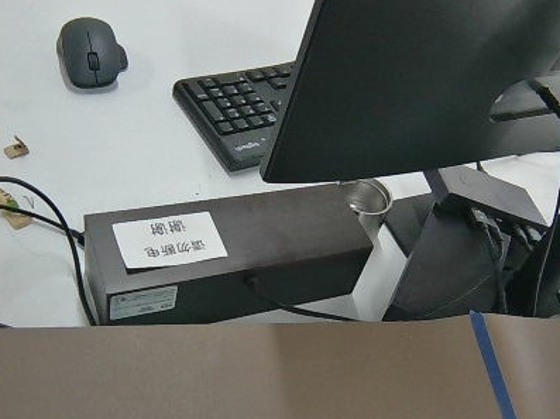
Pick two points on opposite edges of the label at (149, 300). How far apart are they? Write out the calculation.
True size ≈ 5.0 cm
Edges: (109, 309), (175, 296)
Size in the image = √((175 - 109)² + (309 - 296)²) = 67 px
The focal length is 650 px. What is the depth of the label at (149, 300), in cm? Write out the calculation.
Distance from the camera = focal length × true size / size in the image = 650 × 5.0 / 67 = 48.5 cm
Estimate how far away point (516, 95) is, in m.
0.501
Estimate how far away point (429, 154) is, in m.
0.519
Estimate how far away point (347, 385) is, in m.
0.425
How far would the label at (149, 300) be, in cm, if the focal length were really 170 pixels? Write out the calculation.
Distance from the camera = focal length × true size / size in the image = 170 × 5.0 / 67 = 12.7 cm
